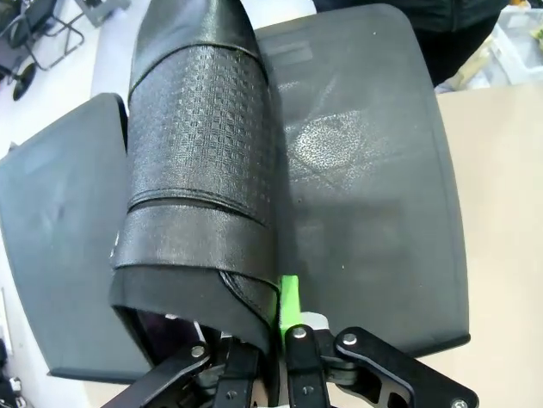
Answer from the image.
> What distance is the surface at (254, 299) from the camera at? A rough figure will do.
Its depth is about 0.10 m.
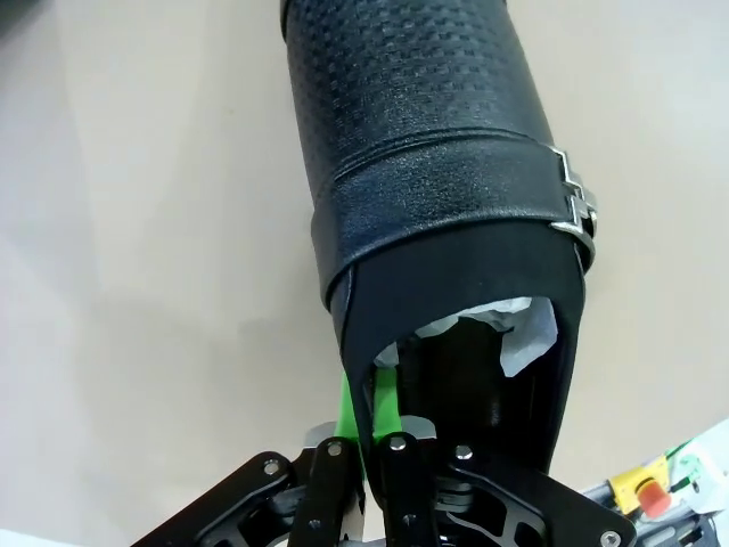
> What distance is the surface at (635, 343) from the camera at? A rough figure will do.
Its depth is about 0.21 m.
